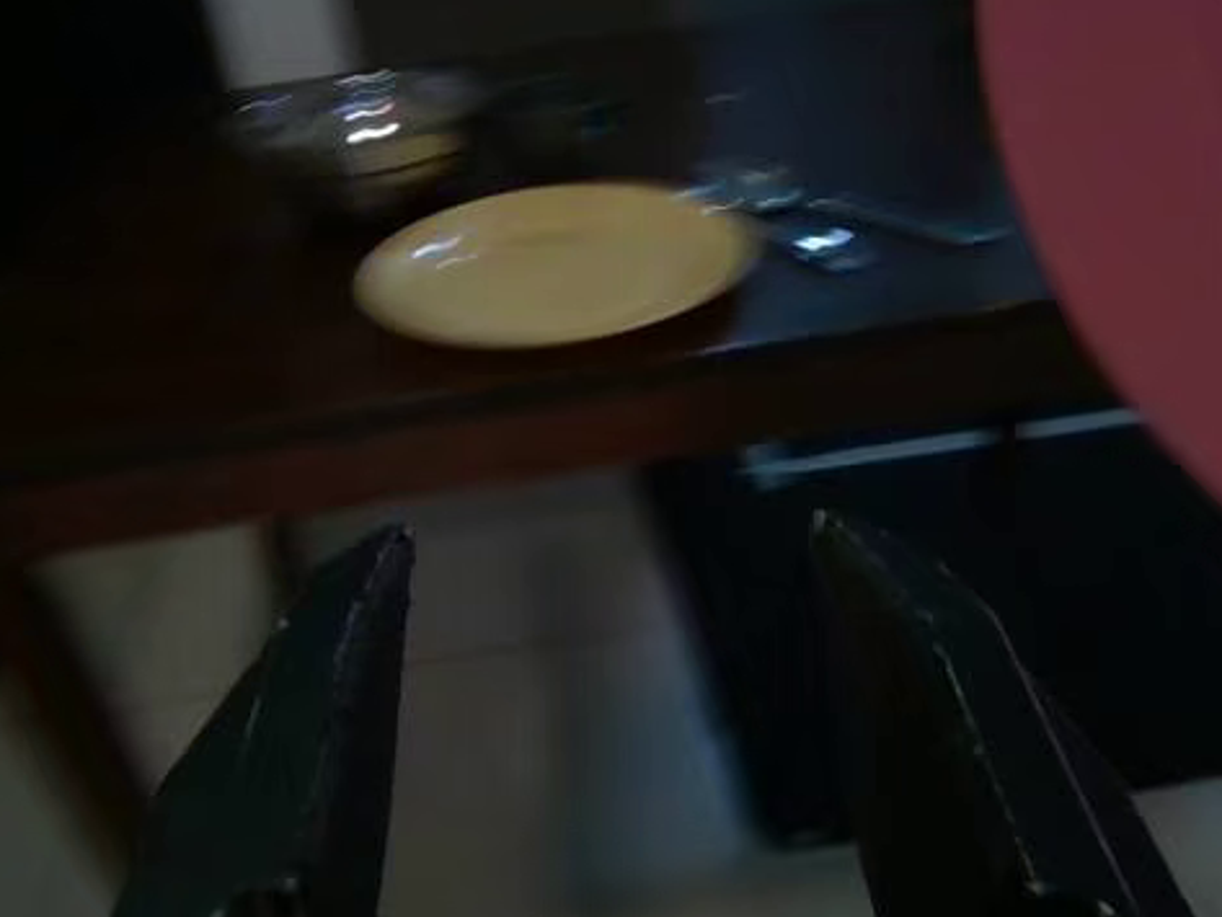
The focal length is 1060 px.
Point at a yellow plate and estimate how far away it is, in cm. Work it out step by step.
Position in the image: (546, 267)
Edges: (354, 290), (751, 240)
Size in the image = √((751 − 354)² + (290 − 240)²) = 400 px
Physical size ≈ 21.3 cm
Depth = focal length × physical size / size in the image = 1060 × 21.3 / 400 = 56.4 cm
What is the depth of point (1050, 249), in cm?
15.8
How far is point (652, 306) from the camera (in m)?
0.523
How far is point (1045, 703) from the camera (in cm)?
7.7
